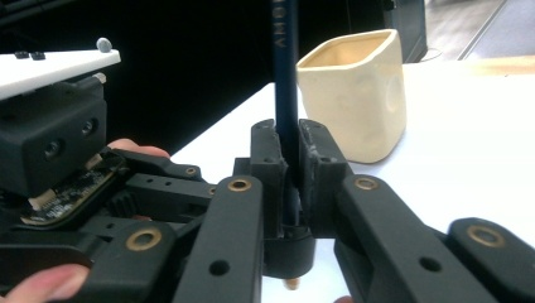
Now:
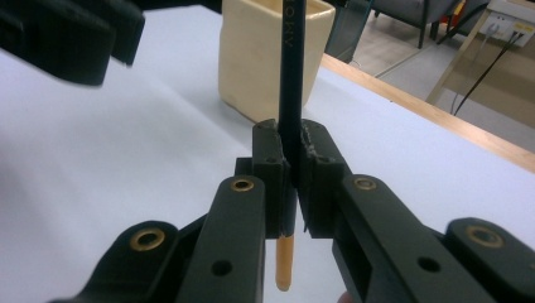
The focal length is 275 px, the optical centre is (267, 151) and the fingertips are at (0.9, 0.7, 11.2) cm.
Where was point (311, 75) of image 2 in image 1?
[400, 98]
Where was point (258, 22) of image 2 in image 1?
[331, 80]
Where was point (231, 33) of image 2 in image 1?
[312, 98]
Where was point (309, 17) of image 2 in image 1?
[375, 52]
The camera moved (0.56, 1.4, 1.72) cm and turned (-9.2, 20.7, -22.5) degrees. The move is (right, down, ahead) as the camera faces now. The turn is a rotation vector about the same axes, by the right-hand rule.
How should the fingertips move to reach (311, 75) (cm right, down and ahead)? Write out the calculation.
In image 1: (400, 98)
Lens distortion: small
Corrected for the turn = (400, 98) rotated by (9.2, -20.7, 22.5) degrees = (313, 93)
Disparity in y = 93 - 75 = 18 px
Pixels from centre = 93 - 151 = -58 px
Depth = (focal length * move down - pixels from centre * move ahead) / disparity = (275 * 1.4 - (-58) * 1.72) / 18 = (385 - (-99.76)) / 18 = 484.76 / 18 = 26.9 cm
Right of the camera = (x - centre x) * depth / focal length = (311 - 267) * 26.9 / 275 = 4.3 cm
Down from the camera = (y - centre y) * depth / focal length = (75 - 151) * 26.9 / 275 = -7.4 cm
Offset = (right, down, depth) - fingertips = (4.3, -7.4, 26.9) - (0.9, 0.7, 11.2) = (3.4, -8.1, 15.7) cm
Between the fingers? no
